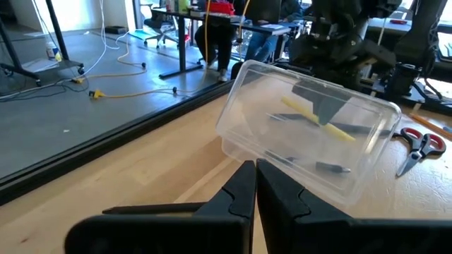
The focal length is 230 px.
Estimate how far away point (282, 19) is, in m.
2.287
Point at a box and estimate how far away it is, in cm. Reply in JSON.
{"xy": [270, 132], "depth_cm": 30.1}
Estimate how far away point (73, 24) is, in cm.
385.8
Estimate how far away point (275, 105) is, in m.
0.299
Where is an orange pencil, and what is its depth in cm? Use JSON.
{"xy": [414, 116], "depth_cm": 54.1}
